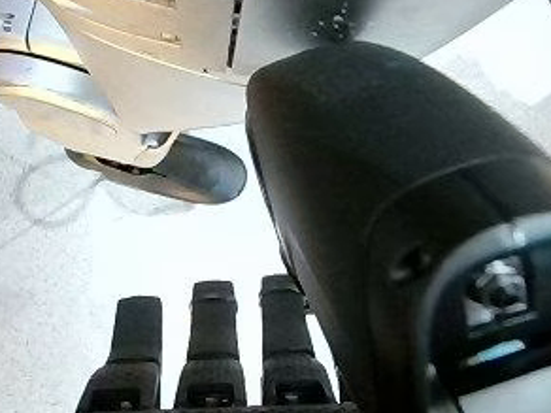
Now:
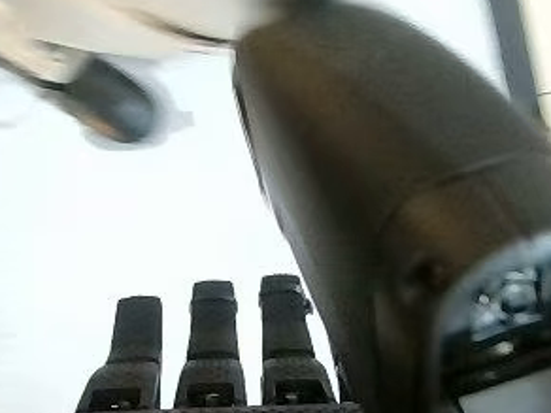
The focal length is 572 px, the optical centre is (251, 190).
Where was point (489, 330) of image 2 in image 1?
on the gripper
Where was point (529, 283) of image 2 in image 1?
on the gripper
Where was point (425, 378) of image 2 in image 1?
on the gripper
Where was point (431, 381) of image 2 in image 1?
on the gripper
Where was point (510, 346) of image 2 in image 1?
on the gripper
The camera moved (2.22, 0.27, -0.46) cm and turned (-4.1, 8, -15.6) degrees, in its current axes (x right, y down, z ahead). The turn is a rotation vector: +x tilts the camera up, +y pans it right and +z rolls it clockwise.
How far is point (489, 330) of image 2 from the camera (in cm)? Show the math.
Match in image 1: it moves with the camera, so can't triangulate
Estimated depth ≈ 5.0 cm
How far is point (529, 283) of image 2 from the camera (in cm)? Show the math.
Match in image 1: it moves with the camera, so can't triangulate
Estimated depth ≈ 4.8 cm
